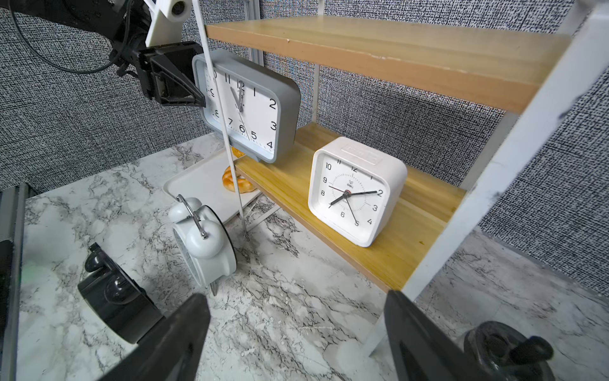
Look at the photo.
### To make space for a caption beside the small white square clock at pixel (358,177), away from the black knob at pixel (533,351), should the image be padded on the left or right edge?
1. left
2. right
1

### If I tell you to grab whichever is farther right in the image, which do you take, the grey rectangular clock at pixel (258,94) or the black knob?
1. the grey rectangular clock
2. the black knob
2

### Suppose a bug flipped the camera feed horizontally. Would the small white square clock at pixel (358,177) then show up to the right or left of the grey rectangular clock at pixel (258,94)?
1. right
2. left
2

